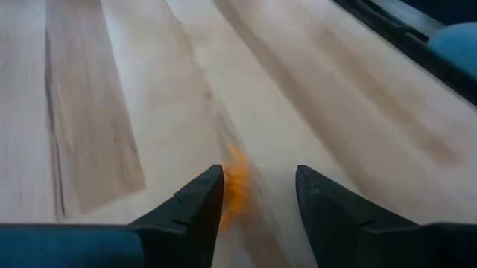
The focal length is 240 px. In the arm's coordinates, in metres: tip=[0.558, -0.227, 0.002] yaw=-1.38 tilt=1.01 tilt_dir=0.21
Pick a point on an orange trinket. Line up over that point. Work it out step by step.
Orange trinket: pixel (235, 185)
Where the gripper would land: (262, 182)
Offset right in the image ≈ -0.013 m
Offset up in the image ≈ -0.002 m
Image right, in the arm's axes = (cos(yaw), sin(yaw)) = (cos(-1.38), sin(-1.38)) = (0.190, -0.982)
Image up, in the arm's axes = (-sin(yaw), cos(yaw)) = (0.982, 0.190)
Move = offset right · image right + offset up · image up = -0.013 · (0.190, -0.982) + (-0.002) · (0.982, 0.190) = (-0.004, 0.012) m
Goal = tip + move = (0.558, -0.227) + (-0.004, 0.012) = (0.554, -0.215) m
Distance to move = √((-0.004)² + 0.012²) = 0.013 m
Lined up already (within 0.02 m)? 0.013 < 0.02, so yes
